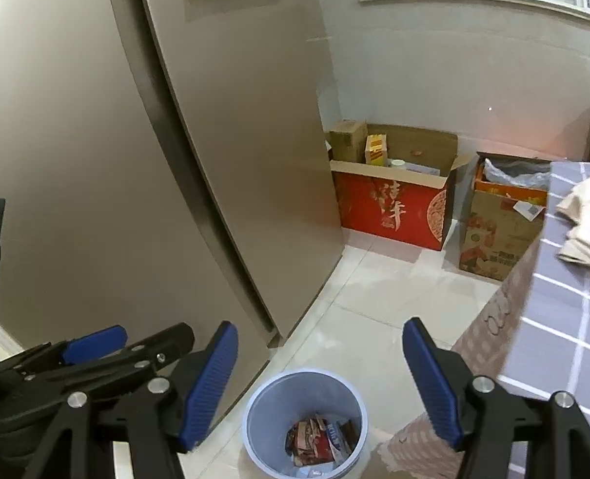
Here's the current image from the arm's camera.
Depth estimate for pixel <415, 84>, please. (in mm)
923

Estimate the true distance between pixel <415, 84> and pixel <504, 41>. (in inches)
15.0

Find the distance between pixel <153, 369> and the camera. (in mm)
104

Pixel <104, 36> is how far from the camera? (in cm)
30.6

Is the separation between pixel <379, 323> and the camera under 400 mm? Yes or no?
no

